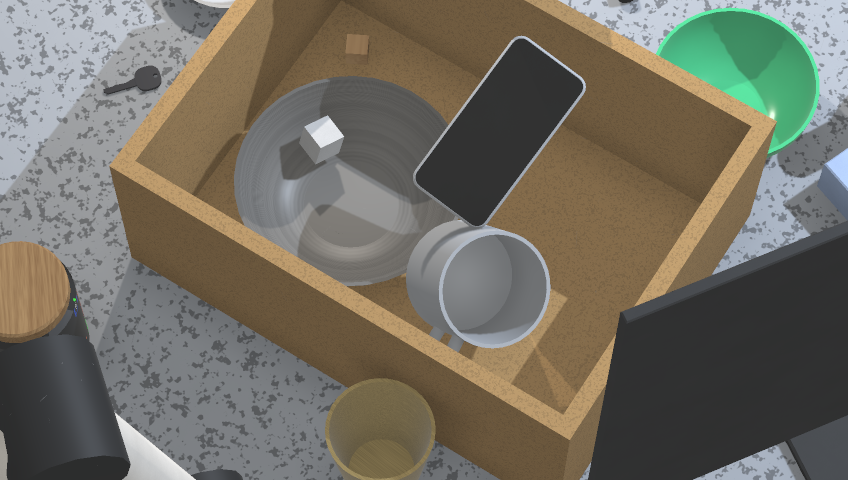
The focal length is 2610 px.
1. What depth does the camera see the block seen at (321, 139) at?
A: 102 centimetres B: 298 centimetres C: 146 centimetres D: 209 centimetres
D: 209 centimetres
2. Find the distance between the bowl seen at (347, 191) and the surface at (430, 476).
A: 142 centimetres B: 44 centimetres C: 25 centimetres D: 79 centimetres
C: 25 centimetres
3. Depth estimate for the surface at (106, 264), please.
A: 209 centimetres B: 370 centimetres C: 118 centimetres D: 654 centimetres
A: 209 centimetres
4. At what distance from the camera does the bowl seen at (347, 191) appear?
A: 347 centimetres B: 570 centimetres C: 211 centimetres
C: 211 centimetres
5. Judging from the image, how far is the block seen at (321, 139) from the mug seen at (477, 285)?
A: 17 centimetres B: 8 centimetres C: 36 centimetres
A: 17 centimetres
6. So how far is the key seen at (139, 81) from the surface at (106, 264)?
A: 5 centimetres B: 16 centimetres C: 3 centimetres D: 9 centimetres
B: 16 centimetres
